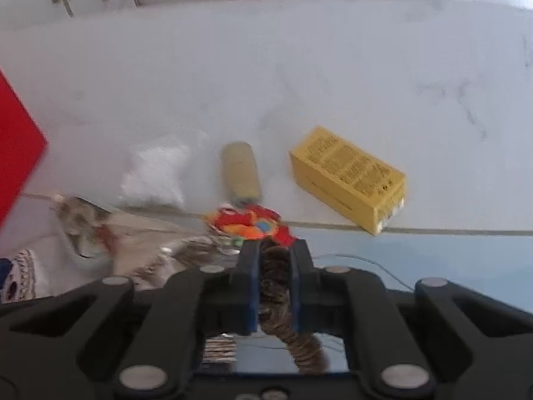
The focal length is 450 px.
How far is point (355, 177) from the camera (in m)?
0.260
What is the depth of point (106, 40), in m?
0.508
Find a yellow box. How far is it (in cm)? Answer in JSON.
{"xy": [360, 187], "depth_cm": 25.5}
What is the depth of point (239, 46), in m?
0.436
